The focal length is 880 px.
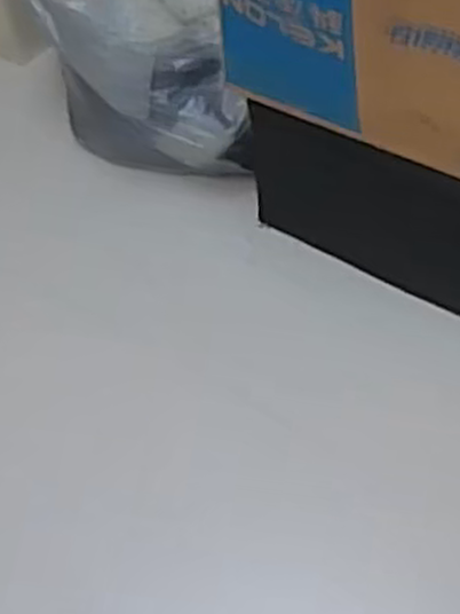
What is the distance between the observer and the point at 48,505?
1.75 metres

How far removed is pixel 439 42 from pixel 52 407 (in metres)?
1.02

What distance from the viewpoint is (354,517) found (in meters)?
1.82

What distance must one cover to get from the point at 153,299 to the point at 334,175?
0.46 meters

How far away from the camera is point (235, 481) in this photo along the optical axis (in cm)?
184.1

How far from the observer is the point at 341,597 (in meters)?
1.77

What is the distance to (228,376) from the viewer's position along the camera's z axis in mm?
1891

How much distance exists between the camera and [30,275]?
1.81m

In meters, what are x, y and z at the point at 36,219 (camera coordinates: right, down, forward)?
(-0.383, -0.179, 1.827)

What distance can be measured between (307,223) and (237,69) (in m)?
0.42

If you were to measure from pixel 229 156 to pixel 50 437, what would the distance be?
0.68 meters

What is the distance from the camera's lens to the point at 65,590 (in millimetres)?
1721

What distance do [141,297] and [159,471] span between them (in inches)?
13.96

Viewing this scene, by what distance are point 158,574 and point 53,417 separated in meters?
0.36

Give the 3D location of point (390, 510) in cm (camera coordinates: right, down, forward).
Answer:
(33.3, 41.6, 181.2)

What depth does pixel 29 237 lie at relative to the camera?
5.963 feet

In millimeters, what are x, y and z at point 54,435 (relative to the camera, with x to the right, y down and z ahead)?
(-333, 246, 1788)

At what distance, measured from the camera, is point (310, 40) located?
141.8cm
